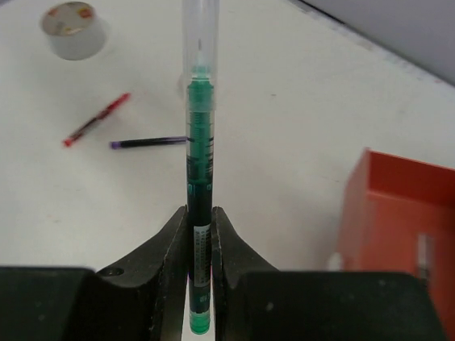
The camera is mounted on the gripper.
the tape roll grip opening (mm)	84
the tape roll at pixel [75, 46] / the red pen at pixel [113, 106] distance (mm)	123
